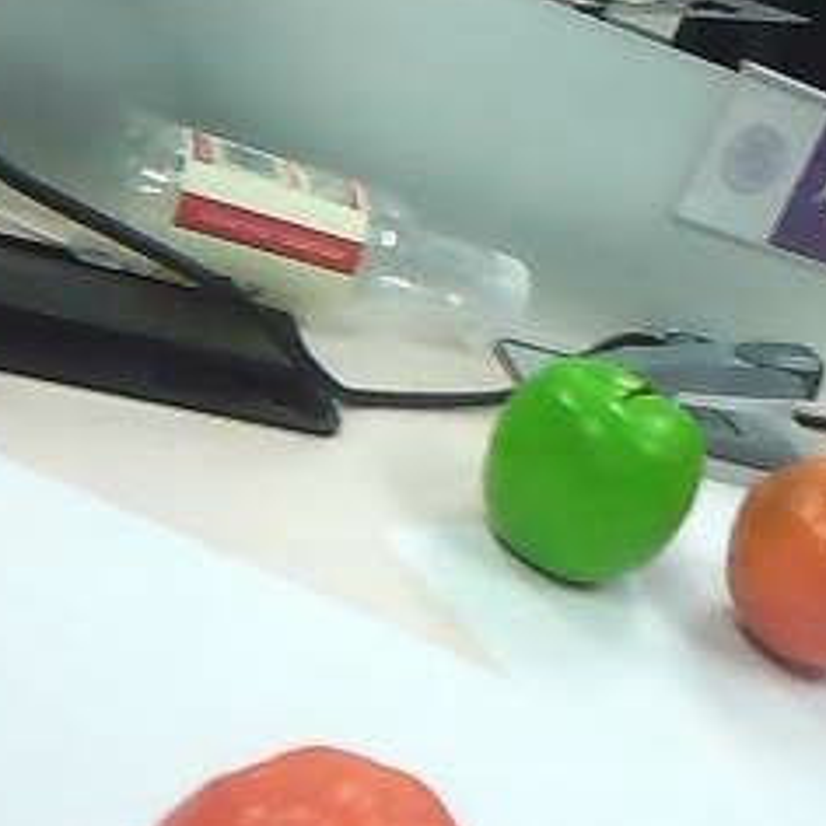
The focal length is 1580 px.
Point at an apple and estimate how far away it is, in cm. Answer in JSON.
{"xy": [593, 470], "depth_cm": 56.0}
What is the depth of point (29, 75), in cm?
67.6
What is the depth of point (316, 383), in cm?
62.3
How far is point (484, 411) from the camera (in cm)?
70.3
